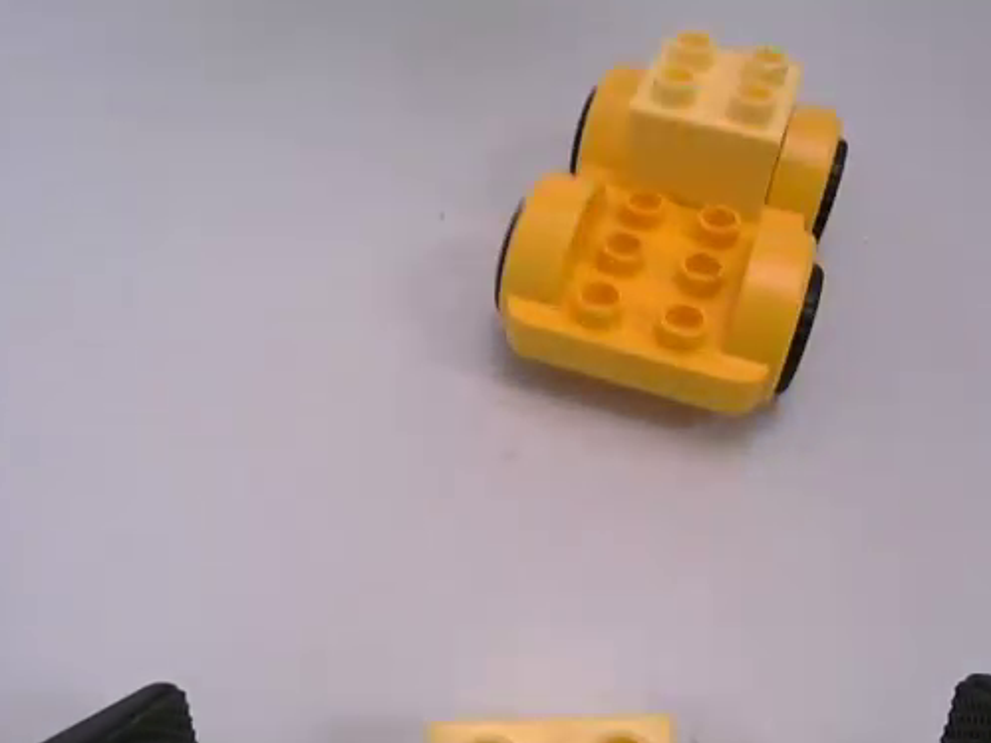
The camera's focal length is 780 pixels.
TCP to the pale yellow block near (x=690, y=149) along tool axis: 10.7 cm
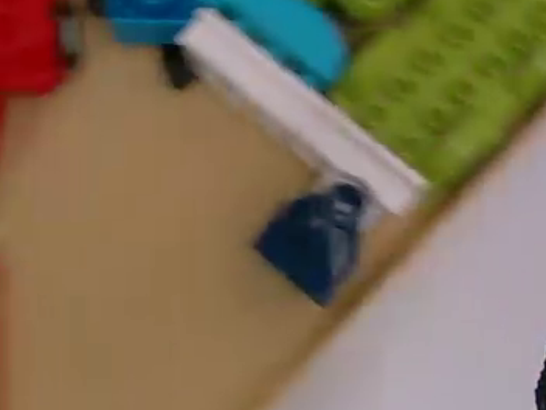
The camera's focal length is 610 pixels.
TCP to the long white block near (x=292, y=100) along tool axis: 12.7 cm
